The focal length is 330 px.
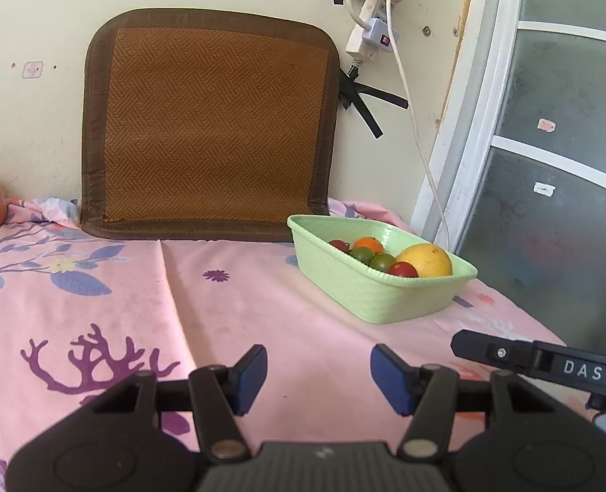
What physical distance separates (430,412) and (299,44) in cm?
50.5

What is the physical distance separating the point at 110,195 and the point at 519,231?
0.668 metres

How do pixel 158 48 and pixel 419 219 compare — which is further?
pixel 419 219

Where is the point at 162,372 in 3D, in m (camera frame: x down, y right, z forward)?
(0.073, -0.085, 0.170)

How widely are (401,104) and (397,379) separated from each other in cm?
59.1

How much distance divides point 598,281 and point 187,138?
2.157 ft

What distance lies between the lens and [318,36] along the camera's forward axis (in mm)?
439

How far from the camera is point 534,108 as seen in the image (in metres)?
0.447

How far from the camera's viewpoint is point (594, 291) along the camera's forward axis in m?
0.357

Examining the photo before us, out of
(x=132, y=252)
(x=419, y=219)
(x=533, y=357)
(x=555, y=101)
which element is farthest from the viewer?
(x=419, y=219)

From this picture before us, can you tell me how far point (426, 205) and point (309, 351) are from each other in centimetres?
54.4

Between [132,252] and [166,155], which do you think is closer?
[132,252]

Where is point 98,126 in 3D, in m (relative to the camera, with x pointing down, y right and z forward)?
(-0.171, -0.284, 0.364)

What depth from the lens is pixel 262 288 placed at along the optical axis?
0.298 metres

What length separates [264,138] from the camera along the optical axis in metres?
0.468

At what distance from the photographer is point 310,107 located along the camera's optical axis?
0.479 meters

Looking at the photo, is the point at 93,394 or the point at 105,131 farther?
the point at 105,131

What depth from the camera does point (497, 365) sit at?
155 millimetres

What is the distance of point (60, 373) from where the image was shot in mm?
142

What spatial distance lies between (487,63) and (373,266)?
585 millimetres

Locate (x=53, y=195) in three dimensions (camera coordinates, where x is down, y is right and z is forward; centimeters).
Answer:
(-8.5, -37.0, 37.3)

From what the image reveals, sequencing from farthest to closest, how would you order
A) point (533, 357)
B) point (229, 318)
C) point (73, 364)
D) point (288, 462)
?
point (229, 318) > point (73, 364) > point (533, 357) > point (288, 462)

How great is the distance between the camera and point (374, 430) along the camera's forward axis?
0.162 metres
